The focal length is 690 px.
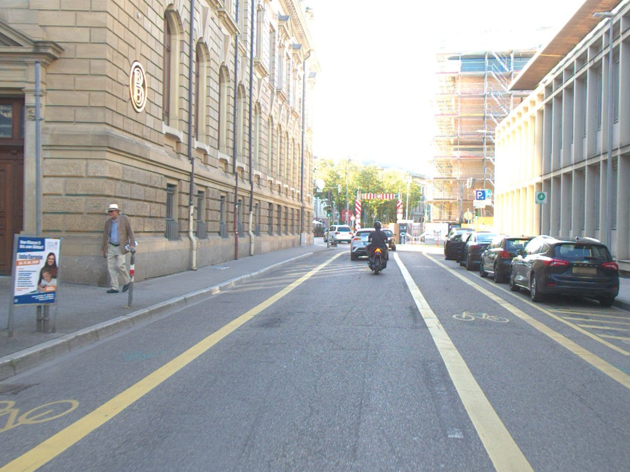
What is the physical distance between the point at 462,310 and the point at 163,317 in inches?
218

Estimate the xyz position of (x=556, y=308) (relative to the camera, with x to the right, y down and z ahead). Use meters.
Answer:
(4.95, 1.43, 14.12)

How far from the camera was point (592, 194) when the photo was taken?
27345 millimetres

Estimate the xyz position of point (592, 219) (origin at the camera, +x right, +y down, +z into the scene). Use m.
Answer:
(11.07, -0.64, 27.37)

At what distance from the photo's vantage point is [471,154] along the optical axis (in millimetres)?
70064

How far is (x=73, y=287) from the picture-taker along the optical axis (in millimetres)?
14279

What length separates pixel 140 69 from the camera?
17732 millimetres

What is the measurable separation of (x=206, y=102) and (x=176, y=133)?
479 centimetres

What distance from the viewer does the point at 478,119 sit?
70.0 metres

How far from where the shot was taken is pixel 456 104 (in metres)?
70.4

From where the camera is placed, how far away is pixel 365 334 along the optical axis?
982 centimetres

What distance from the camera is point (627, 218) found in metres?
23.5

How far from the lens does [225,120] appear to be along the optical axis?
94.2ft

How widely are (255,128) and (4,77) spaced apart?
847 inches

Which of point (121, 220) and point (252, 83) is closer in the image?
point (121, 220)

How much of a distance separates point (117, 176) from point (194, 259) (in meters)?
6.49

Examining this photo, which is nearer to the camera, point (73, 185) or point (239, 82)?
point (73, 185)

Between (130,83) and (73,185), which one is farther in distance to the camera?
(130,83)

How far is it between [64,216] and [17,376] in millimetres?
8822

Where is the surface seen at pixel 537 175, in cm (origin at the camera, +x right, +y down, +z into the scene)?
(1200, -310, 3707)

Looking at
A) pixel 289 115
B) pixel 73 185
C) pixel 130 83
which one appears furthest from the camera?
pixel 289 115

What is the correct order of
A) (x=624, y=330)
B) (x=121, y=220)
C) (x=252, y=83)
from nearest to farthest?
(x=624, y=330), (x=121, y=220), (x=252, y=83)

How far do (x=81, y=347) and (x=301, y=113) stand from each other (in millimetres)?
45844
